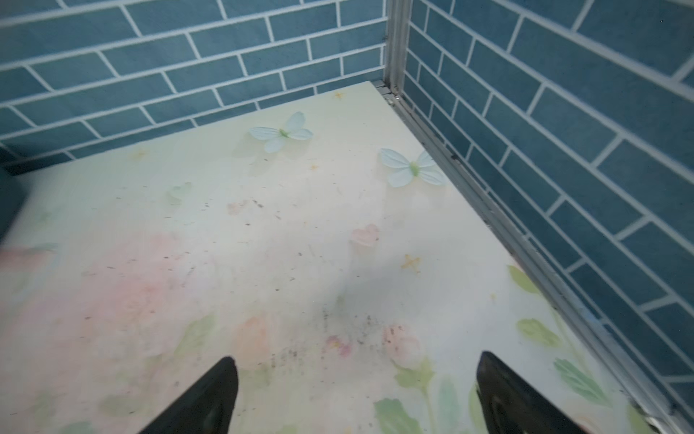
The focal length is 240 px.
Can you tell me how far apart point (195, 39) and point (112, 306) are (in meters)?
0.389

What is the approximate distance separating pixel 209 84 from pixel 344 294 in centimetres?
43.9

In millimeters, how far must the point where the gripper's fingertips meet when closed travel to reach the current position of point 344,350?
176

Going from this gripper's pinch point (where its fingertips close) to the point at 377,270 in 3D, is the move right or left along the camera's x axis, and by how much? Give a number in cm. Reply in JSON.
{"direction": "right", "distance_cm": 3.2}

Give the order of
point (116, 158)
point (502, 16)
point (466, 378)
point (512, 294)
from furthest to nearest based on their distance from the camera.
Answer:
point (116, 158)
point (502, 16)
point (512, 294)
point (466, 378)

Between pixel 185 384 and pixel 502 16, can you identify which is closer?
pixel 185 384

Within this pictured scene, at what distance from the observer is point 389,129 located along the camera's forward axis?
1.456 ft

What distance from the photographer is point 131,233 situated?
34.5 cm

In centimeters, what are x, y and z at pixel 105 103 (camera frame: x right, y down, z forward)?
(-41.8, -19.6, 41.3)

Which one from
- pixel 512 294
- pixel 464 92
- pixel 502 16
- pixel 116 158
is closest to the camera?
pixel 512 294

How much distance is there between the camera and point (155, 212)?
36.3cm

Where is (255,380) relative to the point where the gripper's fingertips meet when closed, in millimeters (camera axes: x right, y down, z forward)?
(-97, 93, 150)

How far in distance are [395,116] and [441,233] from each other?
0.249 metres

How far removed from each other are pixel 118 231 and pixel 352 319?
355 millimetres

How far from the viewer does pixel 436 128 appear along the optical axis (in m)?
0.496

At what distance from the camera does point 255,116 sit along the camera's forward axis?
48.0 cm

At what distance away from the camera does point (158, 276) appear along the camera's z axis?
1.010ft

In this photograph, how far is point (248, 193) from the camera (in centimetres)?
37.5

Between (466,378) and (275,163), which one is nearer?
(466,378)

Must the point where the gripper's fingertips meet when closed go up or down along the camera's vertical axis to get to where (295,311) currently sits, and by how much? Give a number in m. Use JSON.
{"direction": "down", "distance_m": 0.040}

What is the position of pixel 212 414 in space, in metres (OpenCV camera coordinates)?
(-0.045, 0.056, 0.078)

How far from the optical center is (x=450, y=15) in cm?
38.0

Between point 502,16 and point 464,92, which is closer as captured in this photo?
point 502,16

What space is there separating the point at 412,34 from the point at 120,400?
0.657m

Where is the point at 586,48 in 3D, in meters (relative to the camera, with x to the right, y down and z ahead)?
(0.226, -0.163, 0.238)

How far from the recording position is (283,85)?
0.497 meters

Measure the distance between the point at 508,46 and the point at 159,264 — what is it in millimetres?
518
